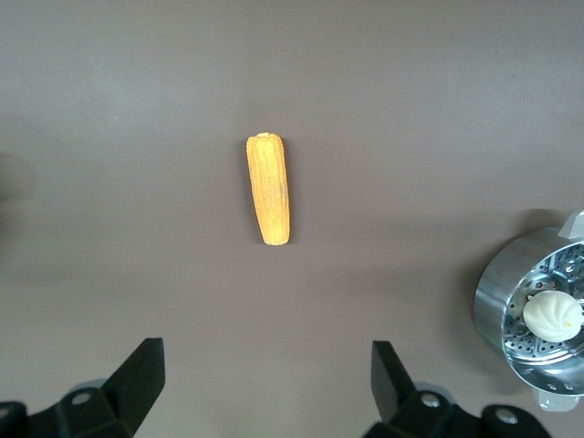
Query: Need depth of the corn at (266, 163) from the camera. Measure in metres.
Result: Roughly 0.465 m from the viewpoint.
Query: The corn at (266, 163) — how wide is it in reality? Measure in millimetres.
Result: Approximately 47 mm.
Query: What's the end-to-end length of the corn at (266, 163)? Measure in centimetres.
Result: I'd put the corn at (266, 163) at 15.2 cm.
